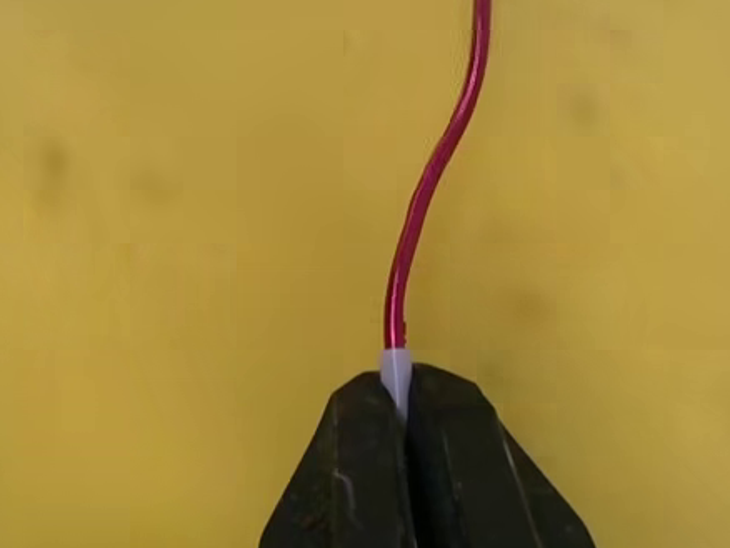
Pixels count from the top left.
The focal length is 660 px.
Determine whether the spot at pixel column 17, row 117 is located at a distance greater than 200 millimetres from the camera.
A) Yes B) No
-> B
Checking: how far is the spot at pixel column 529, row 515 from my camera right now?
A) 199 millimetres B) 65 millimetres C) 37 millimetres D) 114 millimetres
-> B
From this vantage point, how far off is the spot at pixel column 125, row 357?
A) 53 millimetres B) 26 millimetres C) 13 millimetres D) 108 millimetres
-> D
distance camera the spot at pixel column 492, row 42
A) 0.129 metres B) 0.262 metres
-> A
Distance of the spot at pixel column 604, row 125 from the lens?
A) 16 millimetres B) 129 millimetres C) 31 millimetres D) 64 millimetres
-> B
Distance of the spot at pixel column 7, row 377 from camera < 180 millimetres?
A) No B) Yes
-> B
